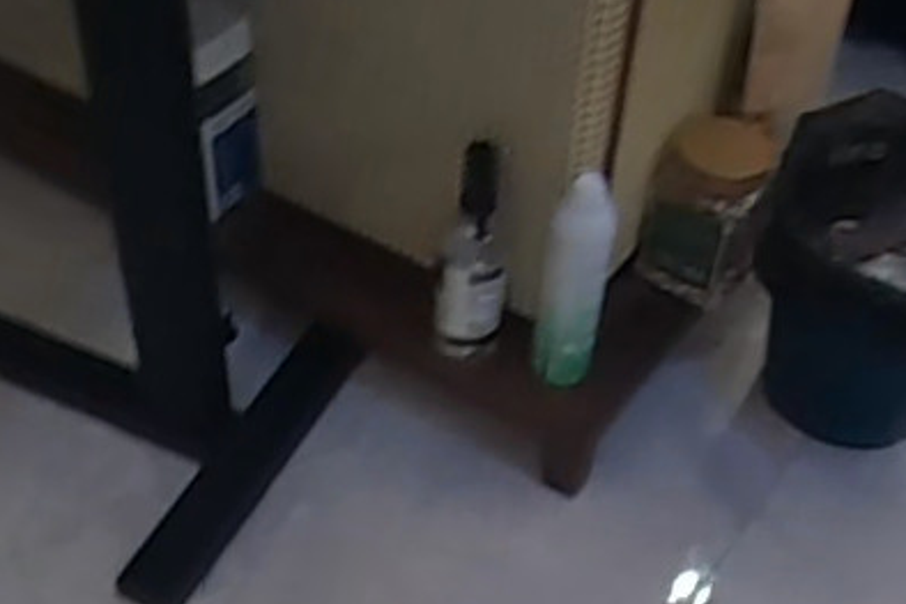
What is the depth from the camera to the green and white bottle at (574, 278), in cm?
120.9
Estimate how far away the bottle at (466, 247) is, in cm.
123.8
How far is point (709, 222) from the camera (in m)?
1.28
